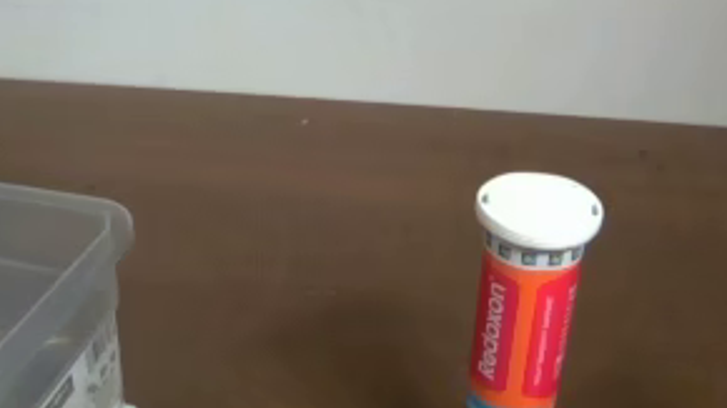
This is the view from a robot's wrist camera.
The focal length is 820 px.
Operator: Between the spot at pixel x=349, y=6 and the spot at pixel x=472, y=241, which is further from where the shot was taken?
A) the spot at pixel x=349, y=6 B) the spot at pixel x=472, y=241
Robot: A
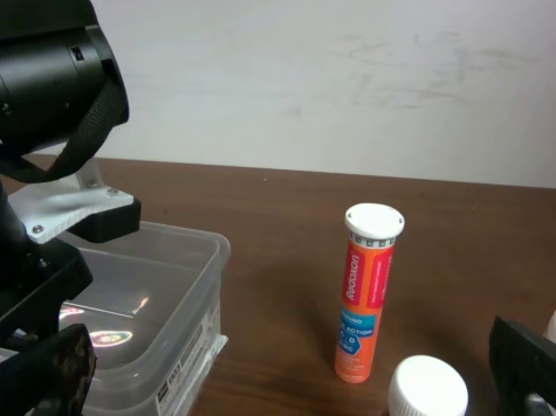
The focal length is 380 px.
Operator: Between the spot at pixel x=49, y=223 and the spot at pixel x=117, y=283, which is further from where the shot was taken?
A) the spot at pixel x=49, y=223 B) the spot at pixel x=117, y=283
Robot: B
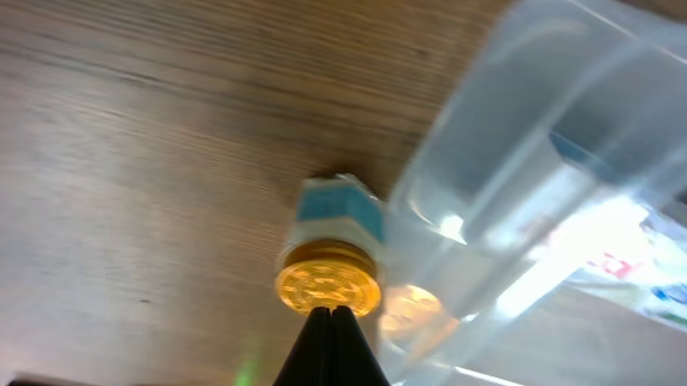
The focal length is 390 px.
Operator: Between the spot at pixel x=185, y=7 and the spot at pixel x=579, y=134, which is further from where the shot was taken?
A) the spot at pixel x=185, y=7 B) the spot at pixel x=579, y=134
Robot: B
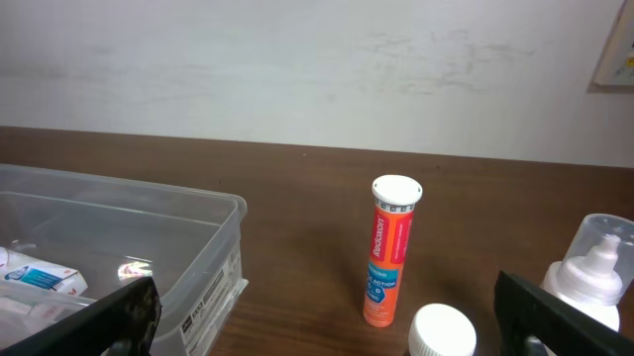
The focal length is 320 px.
Operator: Between the spot at pixel x=109, y=265 and the spot at pixel x=452, y=165, which is further from where the shot was taken?
A) the spot at pixel x=452, y=165 B) the spot at pixel x=109, y=265
Robot: A
